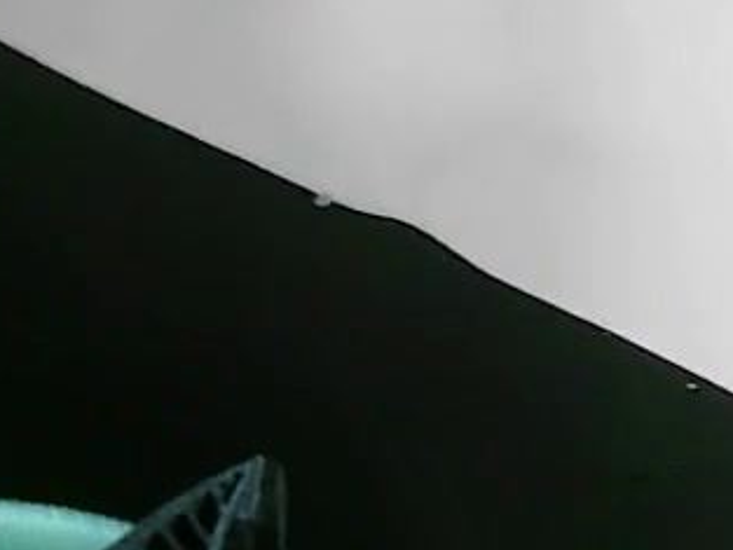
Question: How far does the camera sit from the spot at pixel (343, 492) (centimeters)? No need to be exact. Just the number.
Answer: 41

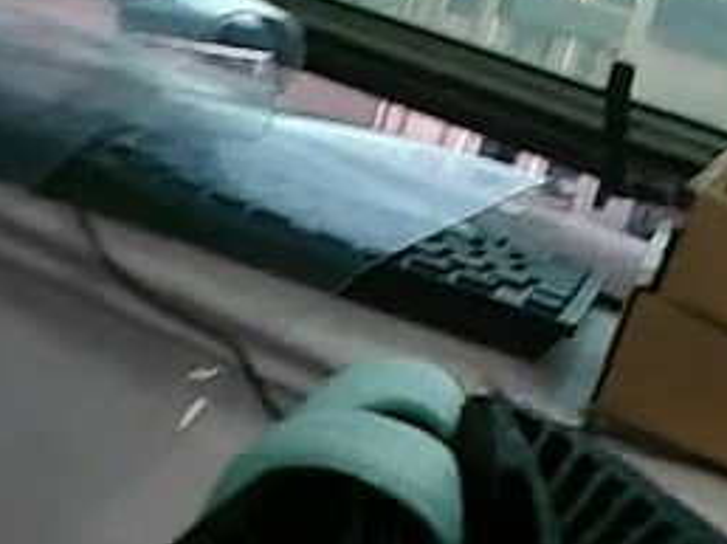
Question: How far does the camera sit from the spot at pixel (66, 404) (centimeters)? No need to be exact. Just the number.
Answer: 53

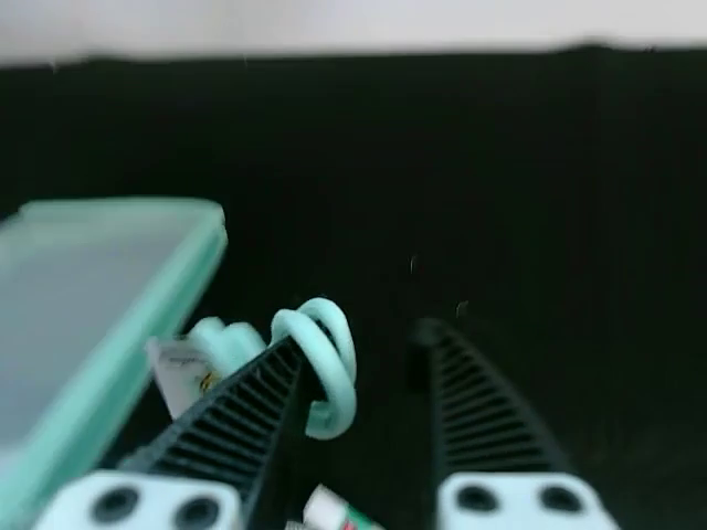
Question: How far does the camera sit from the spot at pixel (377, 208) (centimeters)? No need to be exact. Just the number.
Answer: 39

